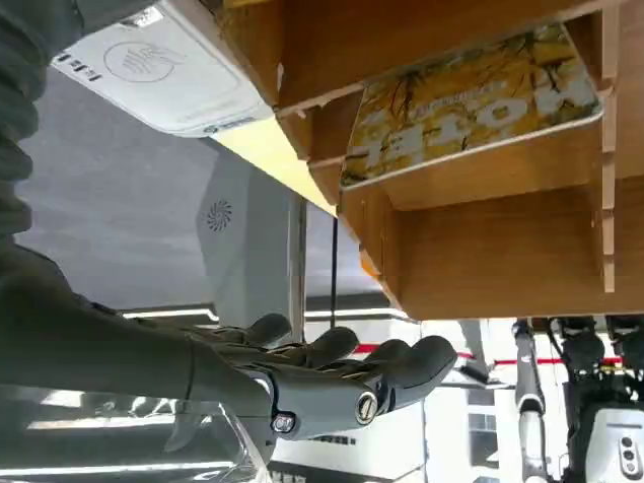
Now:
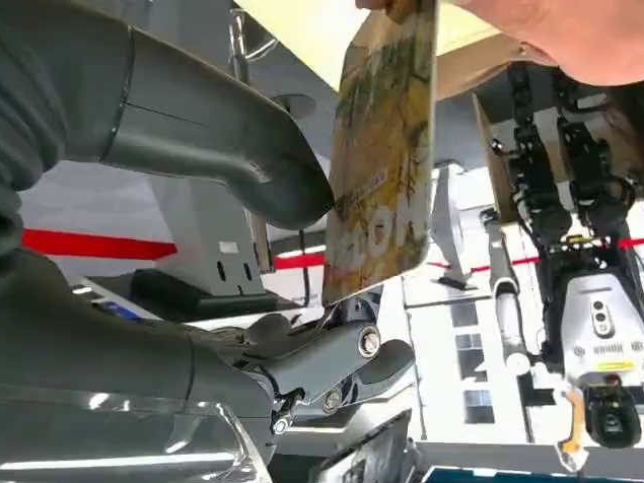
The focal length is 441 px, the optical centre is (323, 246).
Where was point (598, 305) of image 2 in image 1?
[627, 442]
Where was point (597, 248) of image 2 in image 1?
[629, 378]
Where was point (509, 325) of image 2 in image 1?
[531, 445]
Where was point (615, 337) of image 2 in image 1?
[643, 479]
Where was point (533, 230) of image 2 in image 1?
[564, 350]
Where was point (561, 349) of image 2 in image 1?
[584, 481]
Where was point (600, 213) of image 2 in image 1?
[635, 348]
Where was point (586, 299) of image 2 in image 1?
[614, 434]
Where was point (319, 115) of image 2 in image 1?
hidden
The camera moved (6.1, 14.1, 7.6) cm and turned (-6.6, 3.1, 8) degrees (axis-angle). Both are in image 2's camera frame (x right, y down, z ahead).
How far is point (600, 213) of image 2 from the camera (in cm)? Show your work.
Same point in image 1: (635, 348)
Lens distortion: small
Without the rotation = (635, 348) rotated by (6.6, -3.1, -8) degrees = (604, 253)
Disparity in y = 253 - 213 = 40 px
Pixels from centre = 253 - 246 = 7 px
Depth = (focal length * move down - pixels from centre * move ahead) / disparity = (441 * 14.1 - 7 * 7.6) / 40 = (6218.1 - 53.2) / 40 = 6164.9 / 40 = 154.1 cm
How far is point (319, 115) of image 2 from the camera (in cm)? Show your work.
Same point in image 1: hidden, so can't triangulate
Estimated depth: about 235.7 cm
